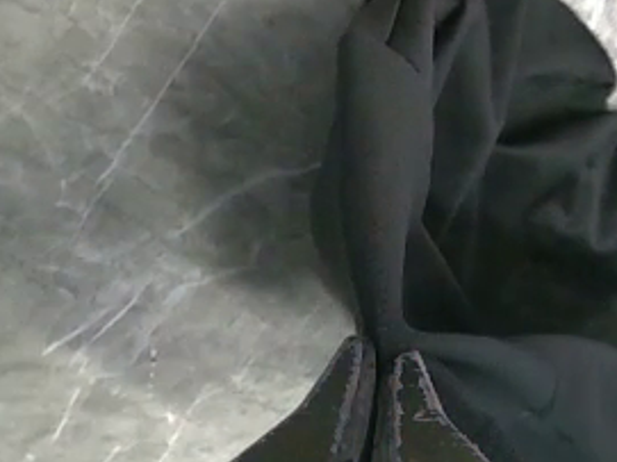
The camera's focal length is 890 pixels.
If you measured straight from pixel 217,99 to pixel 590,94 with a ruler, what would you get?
0.19 m.
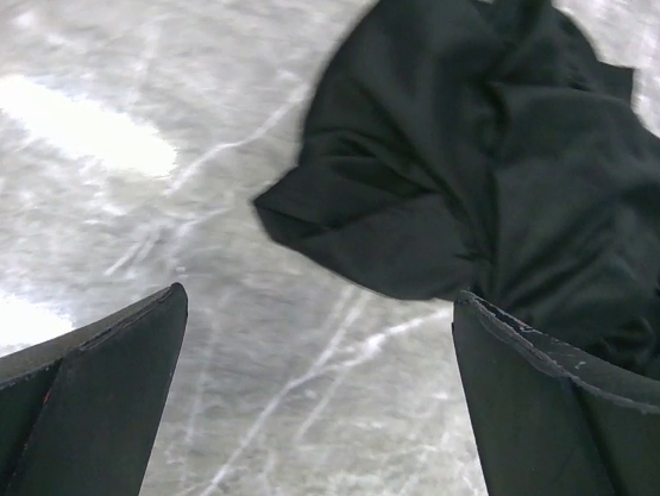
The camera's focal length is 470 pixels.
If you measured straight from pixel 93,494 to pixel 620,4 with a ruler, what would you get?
0.50 m.
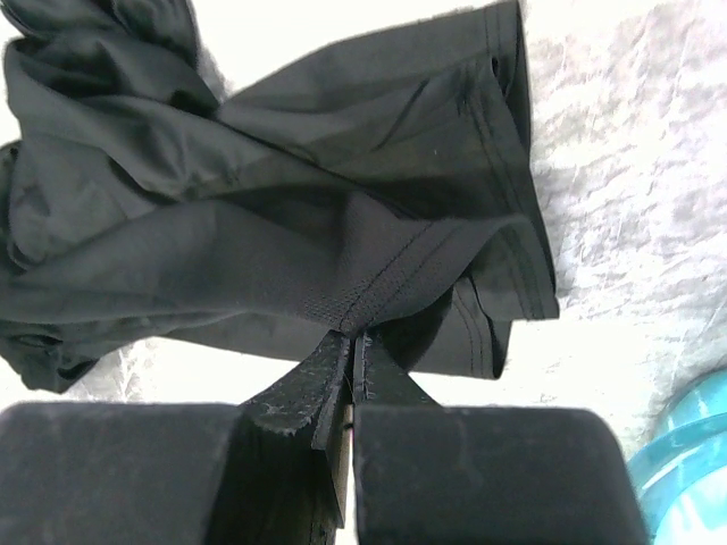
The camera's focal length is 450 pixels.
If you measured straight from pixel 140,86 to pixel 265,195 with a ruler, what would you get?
0.10 m.
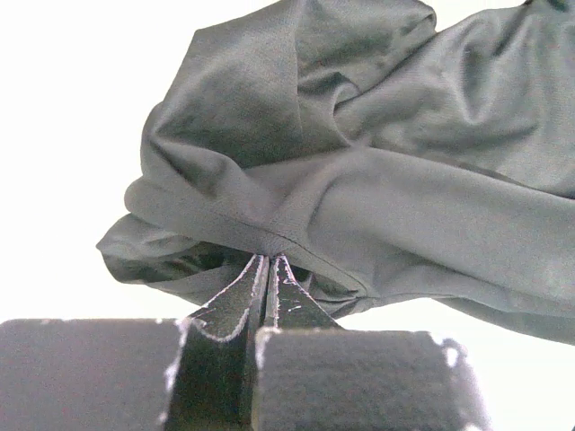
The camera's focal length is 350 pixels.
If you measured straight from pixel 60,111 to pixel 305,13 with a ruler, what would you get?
0.15 m.
